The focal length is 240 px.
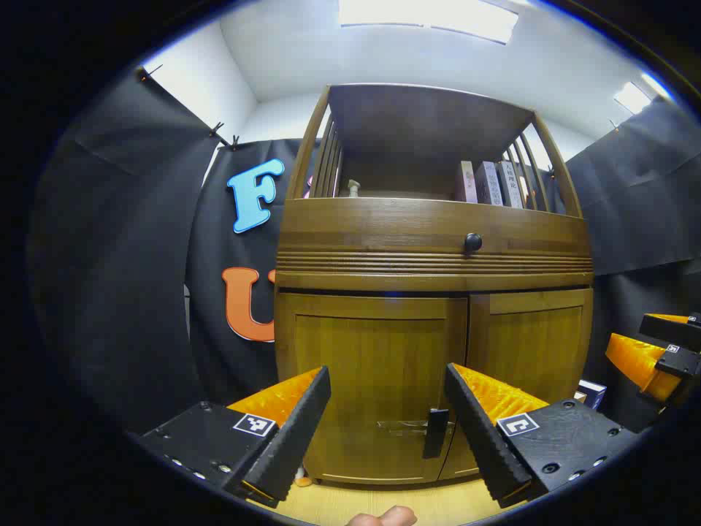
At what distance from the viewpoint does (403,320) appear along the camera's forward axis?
284mm

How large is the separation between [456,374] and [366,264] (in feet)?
0.65

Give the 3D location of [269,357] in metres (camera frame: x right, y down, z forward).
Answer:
(-0.282, 0.348, 0.688)

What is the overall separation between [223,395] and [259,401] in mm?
902

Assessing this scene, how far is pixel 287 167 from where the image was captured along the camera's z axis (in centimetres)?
84.2

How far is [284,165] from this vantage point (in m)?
0.84

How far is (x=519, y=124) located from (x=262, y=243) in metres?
0.94

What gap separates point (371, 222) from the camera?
30.9 centimetres

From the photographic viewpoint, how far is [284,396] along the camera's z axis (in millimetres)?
102

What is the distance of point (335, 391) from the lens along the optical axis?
0.28 metres

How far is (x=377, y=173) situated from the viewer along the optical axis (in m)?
0.77

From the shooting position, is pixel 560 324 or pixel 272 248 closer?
pixel 560 324

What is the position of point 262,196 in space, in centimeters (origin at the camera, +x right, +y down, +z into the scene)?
(-33.7, -27.5, 80.0)

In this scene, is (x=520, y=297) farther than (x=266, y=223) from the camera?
No

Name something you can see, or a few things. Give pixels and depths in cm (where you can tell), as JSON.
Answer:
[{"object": "shoe cabinet", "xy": [433, 256], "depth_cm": 29.1}, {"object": "drawer knob", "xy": [472, 242], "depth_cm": 27.7}, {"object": "pale wooden counter", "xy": [374, 504]}]

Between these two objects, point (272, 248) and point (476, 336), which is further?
point (272, 248)

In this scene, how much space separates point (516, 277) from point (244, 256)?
2.526ft

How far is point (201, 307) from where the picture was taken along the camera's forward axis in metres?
0.69
